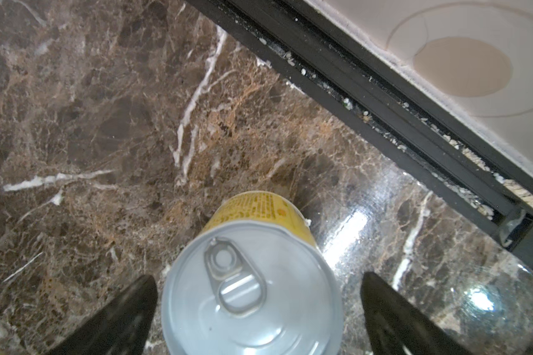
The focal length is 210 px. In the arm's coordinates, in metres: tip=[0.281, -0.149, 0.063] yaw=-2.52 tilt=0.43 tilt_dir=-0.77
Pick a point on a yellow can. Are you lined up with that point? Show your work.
Yellow can: at (249, 304)
Spot straight below the gripper: (255, 285)
Error right in the image ≈ -0.003 m
Error up in the image ≈ -0.005 m
Image right, in the arm's axes = (cos(yaw), sin(yaw)) = (cos(-2.52), sin(-2.52)) = (-0.813, -0.582)
Image up, in the arm's axes = (-sin(yaw), cos(yaw)) = (0.582, -0.813)
Move = error right × image right + error up × image up = -0.003 × (-0.813, -0.582) + (-0.005) × (0.582, -0.813) = (0.000, 0.006) m
New position = tip + move = (0.281, -0.149) + (0.000, 0.006) = (0.281, -0.143) m
Length of the move = √(0.000² + 0.006²) = 0.006 m
Lined up (within 0.02 m)? 0.006 < 0.02, so yes
